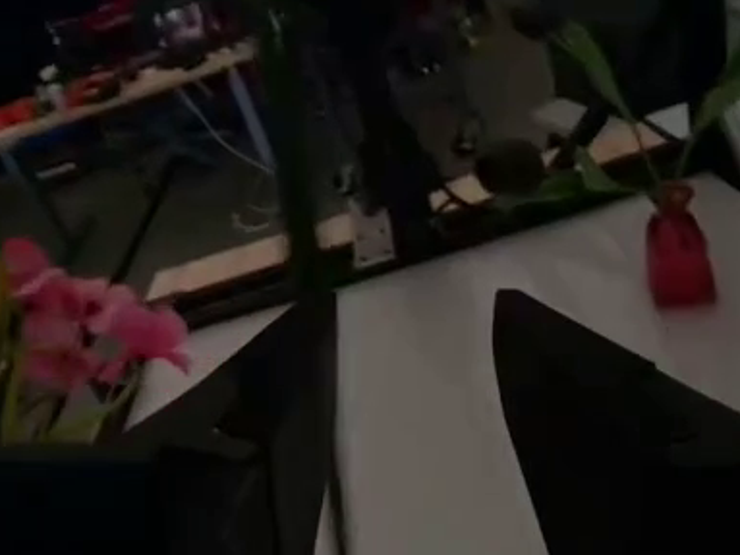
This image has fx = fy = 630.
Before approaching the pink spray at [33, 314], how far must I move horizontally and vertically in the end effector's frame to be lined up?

Left: 4.9 inches; down: 2.0 inches

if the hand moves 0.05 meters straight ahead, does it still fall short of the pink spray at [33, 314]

Yes

